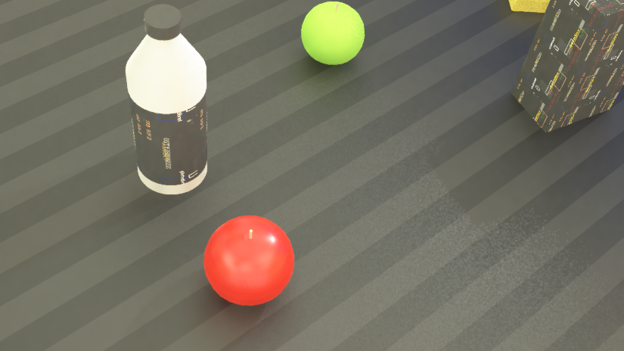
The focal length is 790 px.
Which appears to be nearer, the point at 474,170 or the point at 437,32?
the point at 474,170

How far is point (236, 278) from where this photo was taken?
659 millimetres

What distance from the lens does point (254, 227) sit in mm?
676

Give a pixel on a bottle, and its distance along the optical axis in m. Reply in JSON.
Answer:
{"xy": [168, 105], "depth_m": 0.677}

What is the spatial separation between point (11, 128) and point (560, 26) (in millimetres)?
573

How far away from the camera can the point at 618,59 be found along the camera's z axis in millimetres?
827

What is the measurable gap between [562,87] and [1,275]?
58.7cm

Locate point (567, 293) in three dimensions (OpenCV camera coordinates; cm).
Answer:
(24.5, 11.4, 75.1)

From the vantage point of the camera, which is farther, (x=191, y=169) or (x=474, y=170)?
(x=474, y=170)

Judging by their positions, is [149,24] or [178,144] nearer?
[149,24]

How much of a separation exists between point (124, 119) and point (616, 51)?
518 millimetres

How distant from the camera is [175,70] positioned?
0.663 meters

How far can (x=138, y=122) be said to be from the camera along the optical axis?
2.322 feet

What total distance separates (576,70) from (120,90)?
0.482 metres

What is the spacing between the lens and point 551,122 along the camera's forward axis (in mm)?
866

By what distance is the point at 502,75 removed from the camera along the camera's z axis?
93.1 cm

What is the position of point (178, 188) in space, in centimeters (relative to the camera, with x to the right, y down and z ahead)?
(-13.1, 1.3, 77.2)

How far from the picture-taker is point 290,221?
30.37 inches
